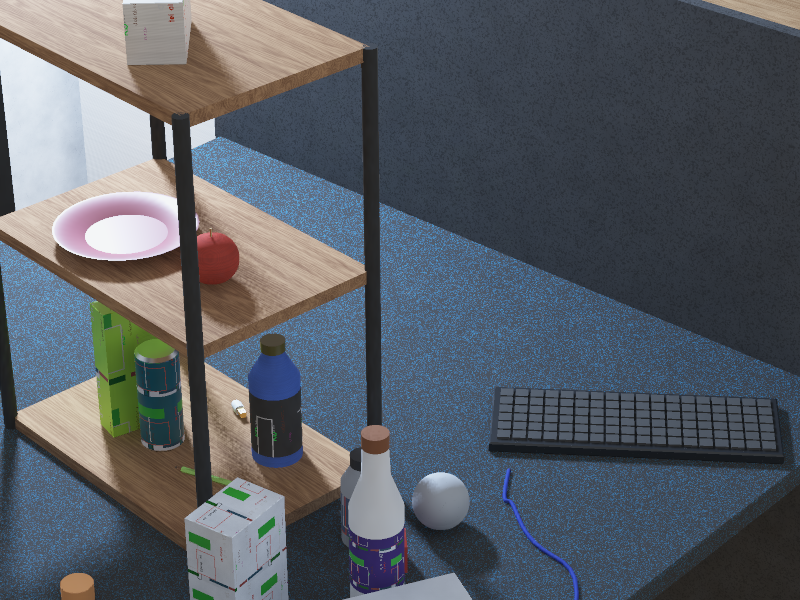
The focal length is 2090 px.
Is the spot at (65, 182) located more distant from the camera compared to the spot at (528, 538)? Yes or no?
Yes.
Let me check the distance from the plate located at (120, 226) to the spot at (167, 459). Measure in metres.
About 0.29 m.
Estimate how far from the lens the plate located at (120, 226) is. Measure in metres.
About 2.46 m.
